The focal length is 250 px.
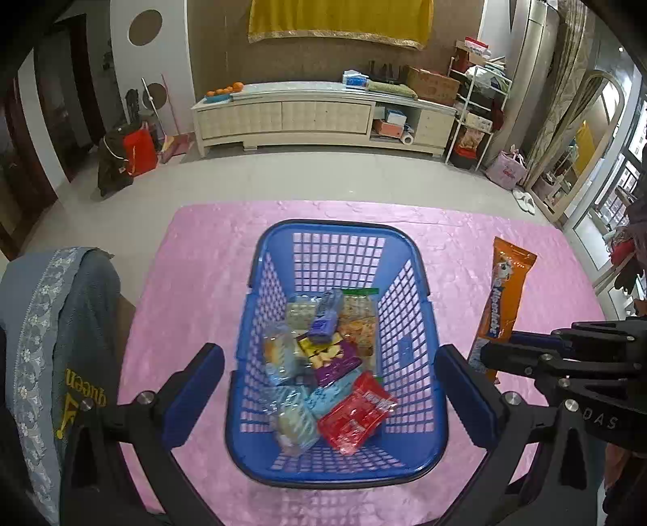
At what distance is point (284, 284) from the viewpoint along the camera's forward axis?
0.331m

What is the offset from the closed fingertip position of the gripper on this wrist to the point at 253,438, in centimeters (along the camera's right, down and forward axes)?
(-6.5, 11.3, 4.6)

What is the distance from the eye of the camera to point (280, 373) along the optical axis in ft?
0.782

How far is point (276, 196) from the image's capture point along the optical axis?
3.899 feet

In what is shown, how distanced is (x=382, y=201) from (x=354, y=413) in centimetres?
114.5

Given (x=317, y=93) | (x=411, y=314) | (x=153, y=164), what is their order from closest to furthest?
1. (x=411, y=314)
2. (x=317, y=93)
3. (x=153, y=164)

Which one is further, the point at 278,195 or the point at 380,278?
the point at 278,195

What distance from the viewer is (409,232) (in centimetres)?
46.8

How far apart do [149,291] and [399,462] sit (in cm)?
43.9

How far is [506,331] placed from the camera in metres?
0.144

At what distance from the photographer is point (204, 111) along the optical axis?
1.139 metres

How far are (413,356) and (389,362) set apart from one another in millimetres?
61

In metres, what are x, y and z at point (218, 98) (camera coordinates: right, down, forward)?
(-0.666, -1.056, 1.139)

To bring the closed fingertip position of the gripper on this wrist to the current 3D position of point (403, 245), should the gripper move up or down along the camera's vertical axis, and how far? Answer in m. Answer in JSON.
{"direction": "up", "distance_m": 0.065}

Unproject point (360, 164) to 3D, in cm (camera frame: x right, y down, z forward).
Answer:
(20.3, -65.2, 141.1)

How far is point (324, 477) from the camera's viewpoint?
0.137 metres

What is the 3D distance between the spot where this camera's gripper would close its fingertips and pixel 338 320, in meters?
0.192

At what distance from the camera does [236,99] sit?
44.58 inches

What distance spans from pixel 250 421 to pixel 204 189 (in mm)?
1331

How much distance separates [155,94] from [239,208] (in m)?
1.731

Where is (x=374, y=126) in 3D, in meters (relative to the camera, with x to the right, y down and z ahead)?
(0.314, -0.967, 1.438)

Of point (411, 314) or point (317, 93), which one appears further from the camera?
point (317, 93)

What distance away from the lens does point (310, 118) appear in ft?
4.299

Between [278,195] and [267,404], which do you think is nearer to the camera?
[267,404]

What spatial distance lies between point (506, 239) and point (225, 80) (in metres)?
1.905

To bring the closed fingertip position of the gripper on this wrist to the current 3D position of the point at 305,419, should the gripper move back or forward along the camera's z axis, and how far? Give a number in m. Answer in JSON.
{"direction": "forward", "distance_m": 0.086}

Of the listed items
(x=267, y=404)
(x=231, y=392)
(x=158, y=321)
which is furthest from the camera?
(x=158, y=321)
